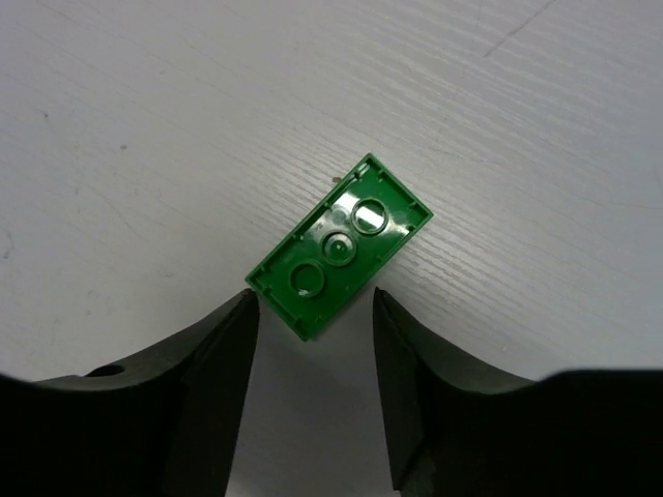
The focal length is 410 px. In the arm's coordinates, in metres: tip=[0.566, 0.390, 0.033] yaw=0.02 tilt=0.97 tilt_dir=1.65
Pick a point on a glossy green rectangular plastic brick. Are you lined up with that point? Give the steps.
Glossy green rectangular plastic brick: at (369, 216)
Going straight down, the gripper lands at: (314, 299)
Offset right in the picture: about 0.021 m
Offset up in the picture: about 0.029 m
Picture right, in the arm's axes = (cos(yaw), sin(yaw)) = (cos(0.02), sin(0.02)) = (1.000, 0.020)
Picture up, in the arm's axes = (-sin(yaw), cos(yaw)) = (-0.020, 1.000)
Move = offset right * picture right + offset up * picture up = 0.021 * (1.000, 0.020) + 0.029 * (-0.020, 1.000) = (0.020, 0.029) m
New position = tip + move = (0.566, 0.390) + (0.020, 0.029) = (0.586, 0.419) m
Distance to move = sqrt(0.020^2 + 0.029^2) = 0.035 m
Lined up (within 0.02 m)? 0.035 >= 0.02, so no
